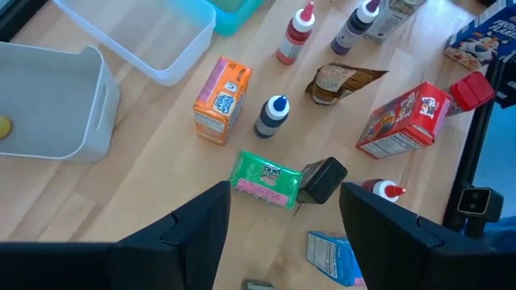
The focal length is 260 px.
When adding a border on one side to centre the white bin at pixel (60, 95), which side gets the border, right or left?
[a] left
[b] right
a
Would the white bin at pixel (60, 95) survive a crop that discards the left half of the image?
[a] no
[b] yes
a
